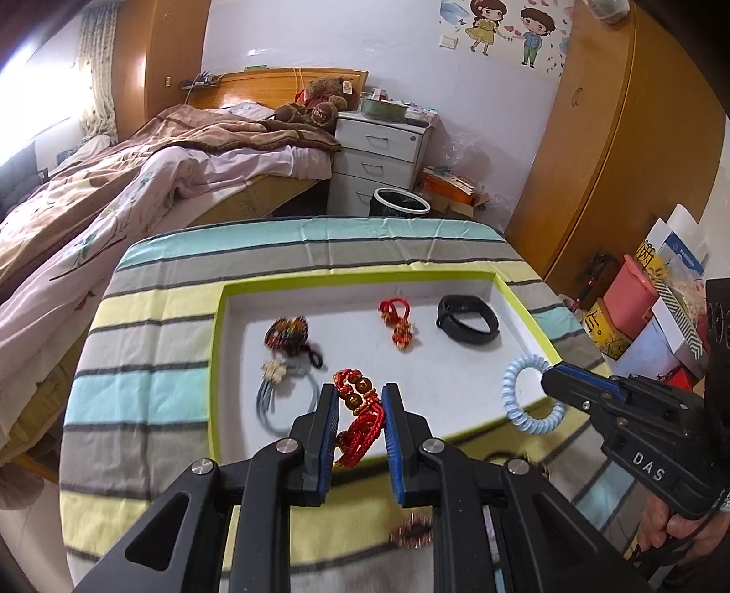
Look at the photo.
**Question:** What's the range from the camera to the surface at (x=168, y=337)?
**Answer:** Approx. 0.197 metres

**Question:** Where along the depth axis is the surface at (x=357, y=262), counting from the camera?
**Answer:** Approx. 0.309 metres

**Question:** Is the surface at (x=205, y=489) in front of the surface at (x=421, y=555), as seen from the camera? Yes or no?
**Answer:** Yes

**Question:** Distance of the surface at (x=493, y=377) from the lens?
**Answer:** Approx. 0.224 metres

